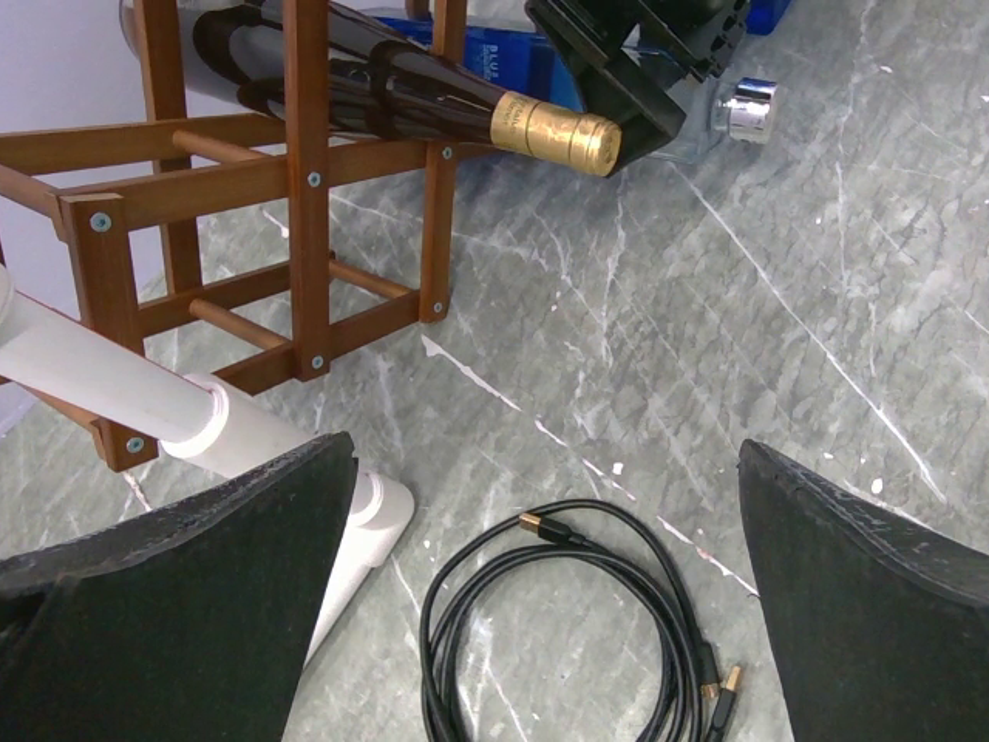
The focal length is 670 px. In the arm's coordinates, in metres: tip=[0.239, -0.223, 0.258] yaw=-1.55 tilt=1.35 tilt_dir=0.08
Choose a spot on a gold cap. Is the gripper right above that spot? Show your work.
Gold cap: at (538, 130)
Spot straight below the gripper: (684, 600)
Error right in the image ~ -0.042 m
Error up in the image ~ 0.211 m
Image right, in the arm's axes = (cos(yaw), sin(yaw)) = (cos(-1.55), sin(-1.55)) = (0.021, -1.000)
Image up, in the arm's axes = (-sin(yaw), cos(yaw)) = (1.000, 0.021)
Move = error right * image right + error up * image up = -0.042 * (0.021, -1.000) + 0.211 * (1.000, 0.021) = (0.210, 0.046) m
Target = tip + move = (0.239, -0.223) + (0.210, 0.046) = (0.449, -0.177) m
Length of the move = sqrt(0.210**2 + 0.046**2) = 0.215 m
Lined up (within 0.02 m)? 0.215 >= 0.02, so no
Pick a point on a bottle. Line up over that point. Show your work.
Bottle: at (402, 93)
Spot straight below the gripper: (684, 600)
Error right in the image ~ -0.115 m
Error up in the image ~ 0.244 m
Image right, in the arm's axes = (cos(yaw), sin(yaw)) = (cos(-1.55), sin(-1.55)) = (0.021, -1.000)
Image up, in the arm's axes = (-sin(yaw), cos(yaw)) = (1.000, 0.021)
Move = error right * image right + error up * image up = -0.115 * (0.021, -1.000) + 0.244 * (1.000, 0.021) = (0.242, 0.120) m
Target = tip + move = (0.239, -0.223) + (0.242, 0.120) = (0.481, -0.103) m
Length of the move = sqrt(0.242**2 + 0.120**2) = 0.270 m
Lined up before the move (within 0.02 m)? 0.270 >= 0.02, so no
